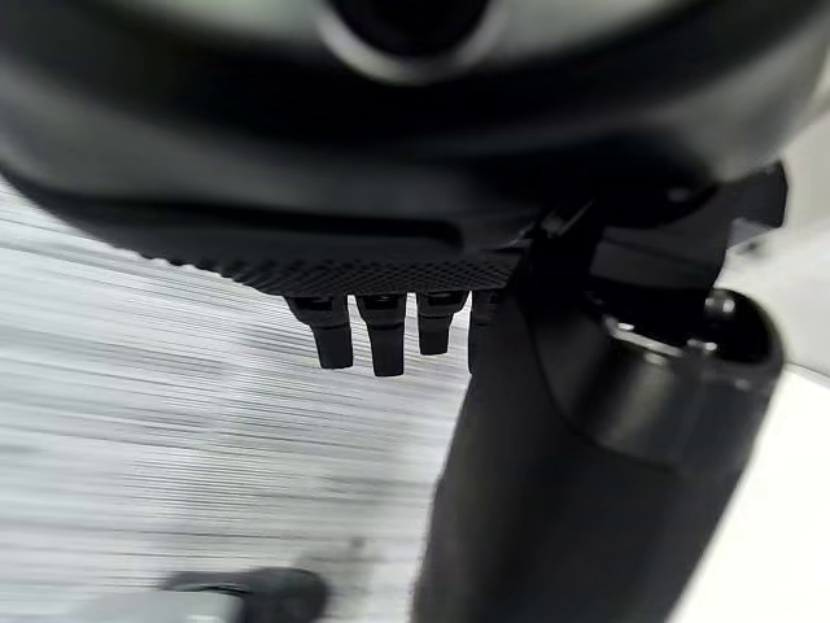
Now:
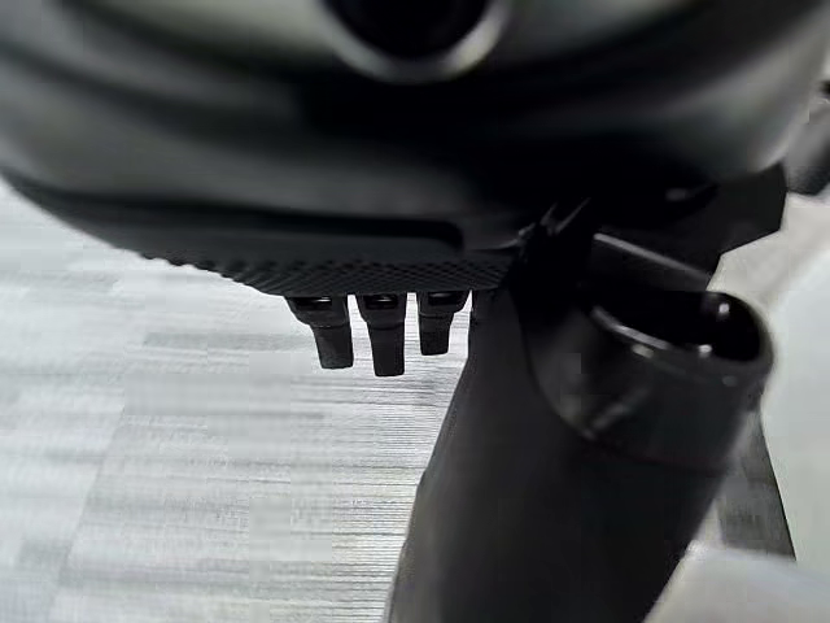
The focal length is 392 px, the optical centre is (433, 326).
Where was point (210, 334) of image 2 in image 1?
out of view
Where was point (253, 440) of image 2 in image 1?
out of view
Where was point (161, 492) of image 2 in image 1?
out of view
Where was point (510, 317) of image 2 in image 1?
on the gripper
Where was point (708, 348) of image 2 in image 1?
on the gripper
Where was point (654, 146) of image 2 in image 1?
on the gripper
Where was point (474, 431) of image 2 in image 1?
on the gripper
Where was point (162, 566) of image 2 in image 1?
out of view
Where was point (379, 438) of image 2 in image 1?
[154, 498]
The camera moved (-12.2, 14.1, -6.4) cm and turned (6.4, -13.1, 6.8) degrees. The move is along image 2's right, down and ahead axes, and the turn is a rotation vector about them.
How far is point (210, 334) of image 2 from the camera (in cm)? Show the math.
In image 1: out of view, so can't triangulate
Depth by eye ≈ 67.3 cm
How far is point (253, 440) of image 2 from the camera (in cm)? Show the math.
In image 1: out of view, so can't triangulate
Depth by eye ≈ 60.3 cm
